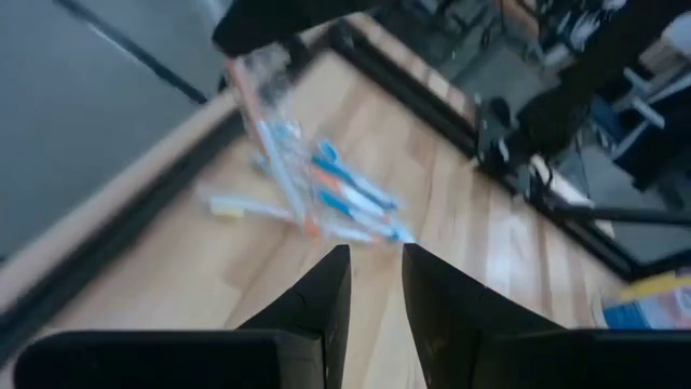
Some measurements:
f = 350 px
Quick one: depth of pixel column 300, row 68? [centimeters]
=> 47.8
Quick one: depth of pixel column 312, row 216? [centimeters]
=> 37.4
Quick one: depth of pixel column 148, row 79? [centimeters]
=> 139.4
